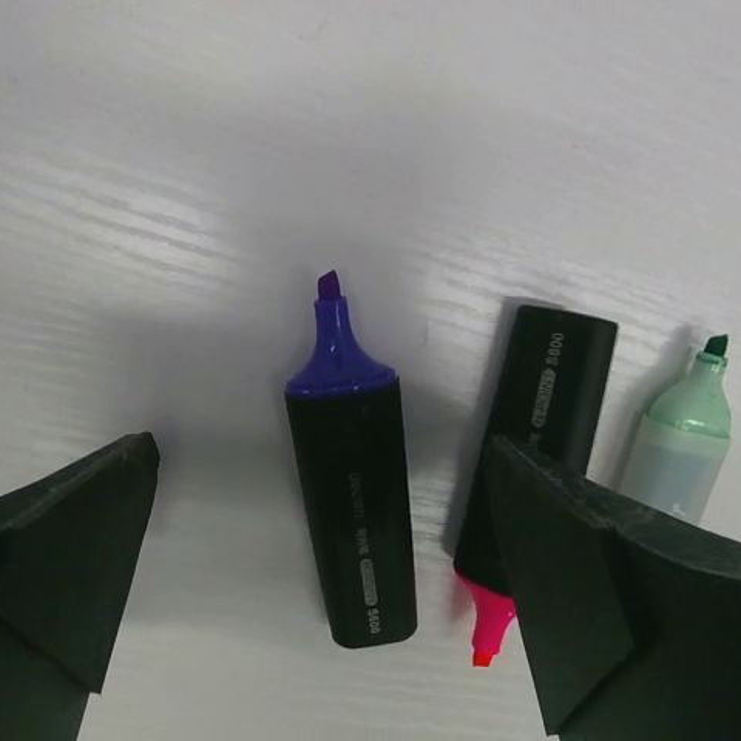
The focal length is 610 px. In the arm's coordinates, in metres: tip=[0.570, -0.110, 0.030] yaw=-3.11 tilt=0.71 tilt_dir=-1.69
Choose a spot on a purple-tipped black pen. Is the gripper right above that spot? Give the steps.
Purple-tipped black pen: pixel (351, 504)
Where the gripper would land: (320, 445)
Gap right in the image ≈ 0.007 m
Gap up in the image ≈ -0.012 m
Image right, in the arm's axes = (cos(yaw), sin(yaw)) = (cos(-3.11), sin(-3.11)) = (-1.000, -0.032)
Image up, in the arm's axes = (-sin(yaw), cos(yaw)) = (0.032, -1.000)
Move = gap right · image right + gap up · image up = 0.007 · (-1.000, -0.032) + (-0.012) · (0.032, -1.000) = (-0.007, 0.012) m
Goal = tip + move = (0.570, -0.110) + (-0.007, 0.012) = (0.563, -0.098) m
Length of the move = √((-0.007)² + 0.012²) = 0.014 m
Lined up (within 0.02 m)? 0.014 < 0.02, so yes
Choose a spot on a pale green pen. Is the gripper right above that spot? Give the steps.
Pale green pen: pixel (675, 448)
Where the gripper would land: (320, 445)
Gap right in the image ≈ 0.091 m
Gap up in the image ≈ -0.003 m
Image right, in the arm's axes = (cos(yaw), sin(yaw)) = (cos(-3.11), sin(-3.11)) = (-1.000, -0.032)
Image up, in the arm's axes = (-sin(yaw), cos(yaw)) = (0.032, -1.000)
Move = gap right · image right + gap up · image up = 0.091 · (-1.000, -0.032) + (-0.003) · (0.032, -1.000) = (-0.091, 0.000) m
Goal = tip + move = (0.570, -0.110) + (-0.091, 0.000) = (0.479, -0.110) m
Length of the move = √((-0.091)² + 0.000²) = 0.091 m
Lined up (within 0.02 m)? 0.091 ≥ 0.02, so no
